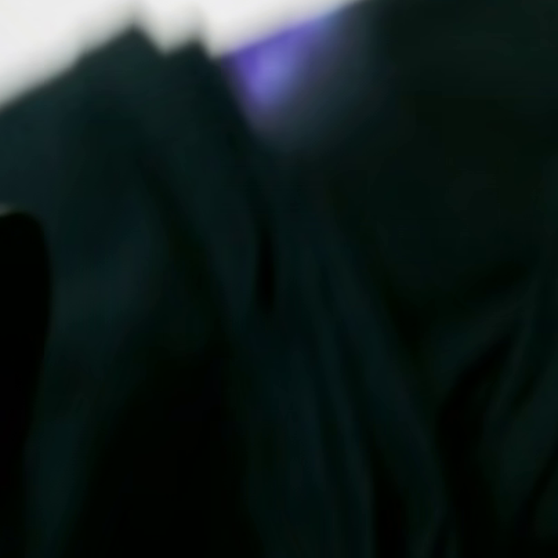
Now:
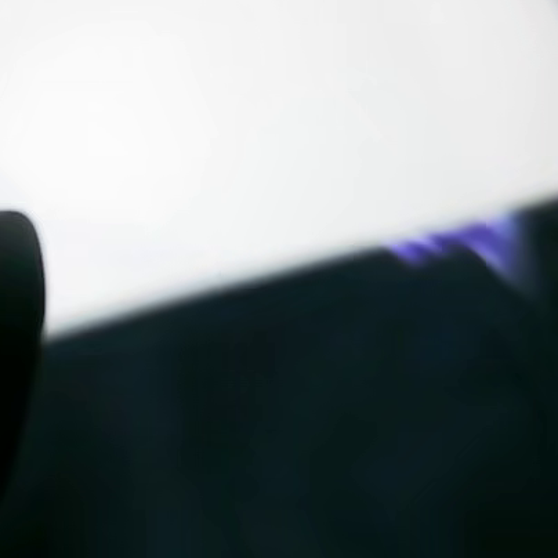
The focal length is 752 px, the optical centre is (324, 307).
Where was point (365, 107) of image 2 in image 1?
out of view
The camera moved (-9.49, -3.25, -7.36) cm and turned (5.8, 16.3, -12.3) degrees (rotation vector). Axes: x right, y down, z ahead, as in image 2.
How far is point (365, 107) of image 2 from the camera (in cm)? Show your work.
In image 1: out of view, so can't triangulate
Depth ≈ 28.1 cm
